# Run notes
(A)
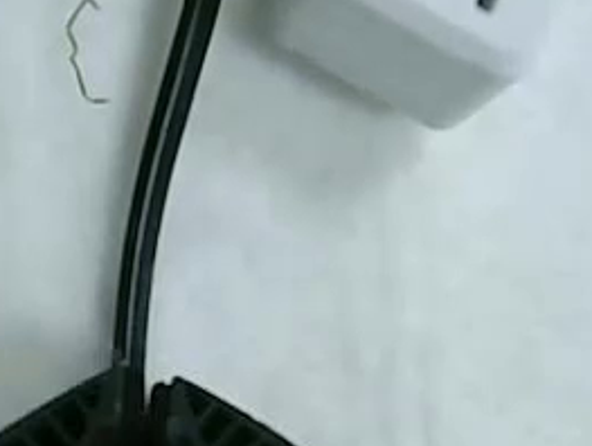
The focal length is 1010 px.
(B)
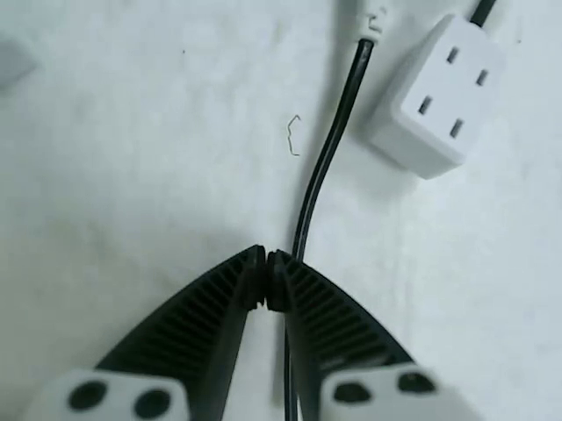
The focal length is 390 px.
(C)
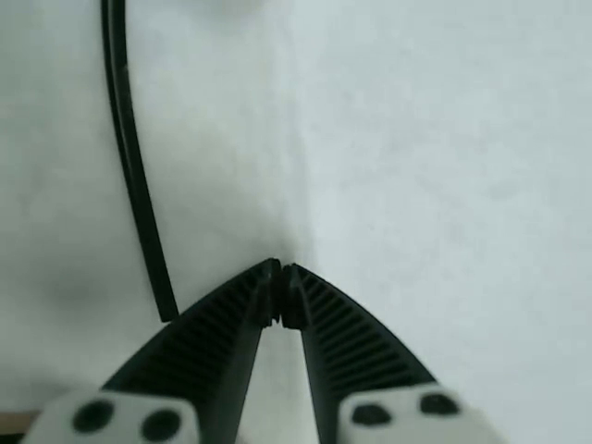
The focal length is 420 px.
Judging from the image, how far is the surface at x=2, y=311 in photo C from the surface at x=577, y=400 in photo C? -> approx 19.3 centimetres
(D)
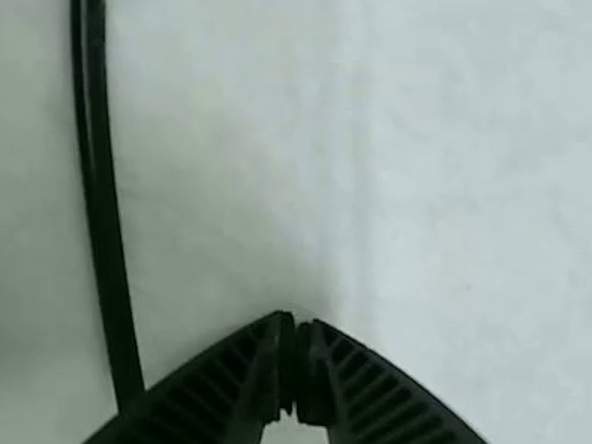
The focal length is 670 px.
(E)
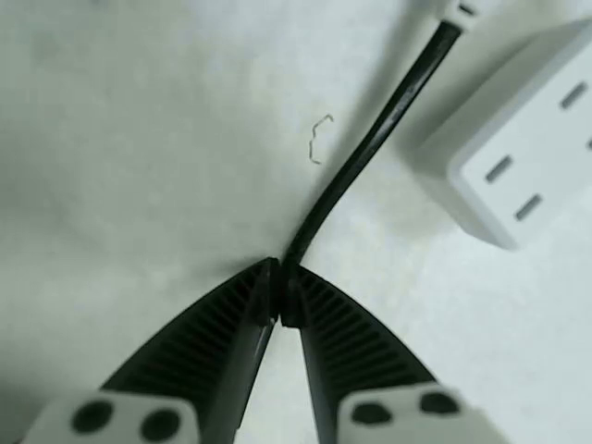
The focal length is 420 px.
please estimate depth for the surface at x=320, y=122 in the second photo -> Around 13.9 centimetres.
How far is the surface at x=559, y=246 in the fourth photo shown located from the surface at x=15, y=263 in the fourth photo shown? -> Best guess: 9.5 centimetres.
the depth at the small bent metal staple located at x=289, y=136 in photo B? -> The camera is 13.6 centimetres from the small bent metal staple located at x=289, y=136 in photo B.
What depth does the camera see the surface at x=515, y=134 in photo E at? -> The surface at x=515, y=134 in photo E sits about 8.5 centimetres away.
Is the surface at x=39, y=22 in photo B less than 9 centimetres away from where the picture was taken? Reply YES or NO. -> NO
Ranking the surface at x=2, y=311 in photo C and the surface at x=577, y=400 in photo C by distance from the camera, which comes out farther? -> Farther: the surface at x=577, y=400 in photo C
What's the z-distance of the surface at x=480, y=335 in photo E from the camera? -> I'd say 13.5 centimetres.
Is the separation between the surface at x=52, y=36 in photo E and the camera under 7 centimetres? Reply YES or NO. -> NO
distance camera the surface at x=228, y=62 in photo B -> 13.4 centimetres or so.
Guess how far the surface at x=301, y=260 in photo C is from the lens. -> Its depth is about 12.3 centimetres.
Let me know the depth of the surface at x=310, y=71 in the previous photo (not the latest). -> 10.9 centimetres.
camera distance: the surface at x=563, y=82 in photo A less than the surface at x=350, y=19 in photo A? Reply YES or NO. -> NO
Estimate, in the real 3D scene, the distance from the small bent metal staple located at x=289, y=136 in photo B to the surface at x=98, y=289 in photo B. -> ~7.9 centimetres
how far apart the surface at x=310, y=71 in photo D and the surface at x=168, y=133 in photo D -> Close to 2.5 centimetres.
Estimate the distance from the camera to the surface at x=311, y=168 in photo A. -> Roughly 14.1 centimetres.
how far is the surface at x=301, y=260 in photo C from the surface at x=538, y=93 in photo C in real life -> 7.9 centimetres
